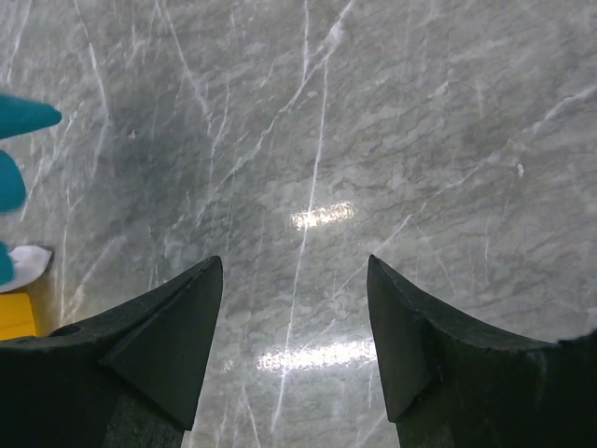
From the hand's current position, the white cloth seen at (30, 259) is to the left.
The approach depth from the fingertips to the white cloth seen at (30, 259) is about 5.8 inches.
